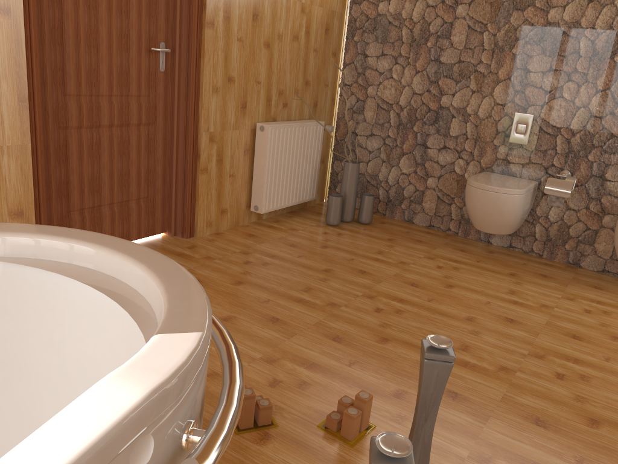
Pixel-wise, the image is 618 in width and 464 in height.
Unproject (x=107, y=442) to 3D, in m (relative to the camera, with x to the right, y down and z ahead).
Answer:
(-0.24, 0.25, 0.64)

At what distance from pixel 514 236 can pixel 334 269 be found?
4.75 ft

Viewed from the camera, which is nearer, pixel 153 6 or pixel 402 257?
pixel 153 6

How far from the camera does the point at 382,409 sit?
1856 millimetres

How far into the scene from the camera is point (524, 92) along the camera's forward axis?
3505mm

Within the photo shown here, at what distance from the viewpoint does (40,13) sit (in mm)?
2365

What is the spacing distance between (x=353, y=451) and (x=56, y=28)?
2215 mm

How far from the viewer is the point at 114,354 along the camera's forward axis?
1154mm

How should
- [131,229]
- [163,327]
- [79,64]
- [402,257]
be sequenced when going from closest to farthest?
1. [163,327]
2. [79,64]
3. [131,229]
4. [402,257]

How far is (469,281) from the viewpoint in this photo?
10.2 feet

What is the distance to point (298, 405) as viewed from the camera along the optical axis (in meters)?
1.83

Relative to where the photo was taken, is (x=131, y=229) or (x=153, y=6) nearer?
(x=153, y=6)

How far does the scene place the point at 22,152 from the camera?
7.54 ft

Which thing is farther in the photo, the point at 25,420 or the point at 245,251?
the point at 245,251

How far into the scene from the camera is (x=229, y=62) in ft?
10.5

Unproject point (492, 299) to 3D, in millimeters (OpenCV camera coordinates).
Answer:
(991, 363, 2887)

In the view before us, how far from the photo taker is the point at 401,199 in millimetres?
4146

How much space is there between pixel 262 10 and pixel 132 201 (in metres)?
1.43

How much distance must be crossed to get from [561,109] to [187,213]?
8.02 feet

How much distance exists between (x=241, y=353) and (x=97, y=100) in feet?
5.00

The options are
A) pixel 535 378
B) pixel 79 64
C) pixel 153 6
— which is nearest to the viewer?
pixel 535 378

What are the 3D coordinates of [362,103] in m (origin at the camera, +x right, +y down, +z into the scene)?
(0.42, -1.00, 4.17)

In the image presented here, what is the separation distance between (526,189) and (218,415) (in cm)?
290
